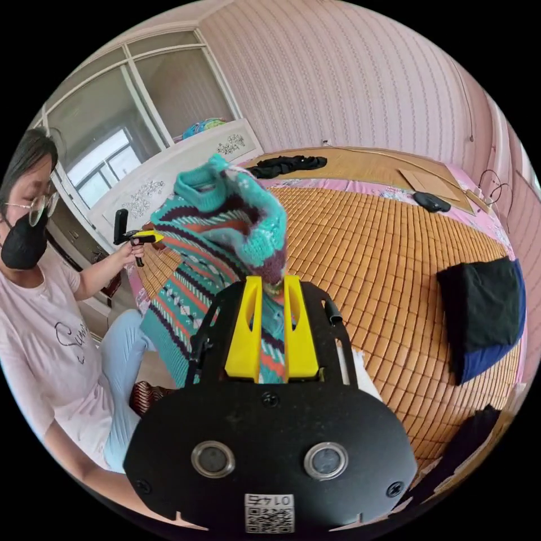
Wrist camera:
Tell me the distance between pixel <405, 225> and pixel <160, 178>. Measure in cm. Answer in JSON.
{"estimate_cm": 179}

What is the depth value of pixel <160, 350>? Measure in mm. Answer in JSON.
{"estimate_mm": 418}

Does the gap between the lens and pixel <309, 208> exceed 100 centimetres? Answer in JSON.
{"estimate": false}

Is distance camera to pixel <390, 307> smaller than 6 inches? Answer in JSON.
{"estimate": false}

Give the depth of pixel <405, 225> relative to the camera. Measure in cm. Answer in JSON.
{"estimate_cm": 43}

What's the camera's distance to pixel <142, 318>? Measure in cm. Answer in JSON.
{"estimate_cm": 58}

